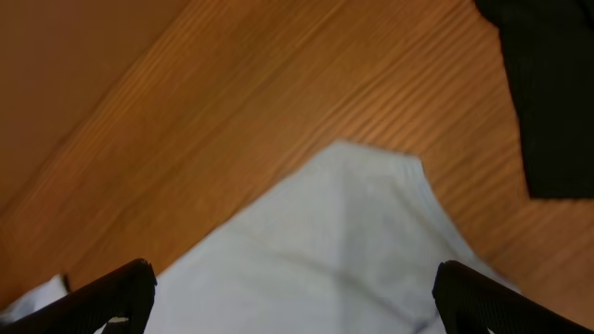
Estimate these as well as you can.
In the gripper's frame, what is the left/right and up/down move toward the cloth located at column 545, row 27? 21.1 cm right, 7.3 cm up
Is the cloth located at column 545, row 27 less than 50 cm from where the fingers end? yes
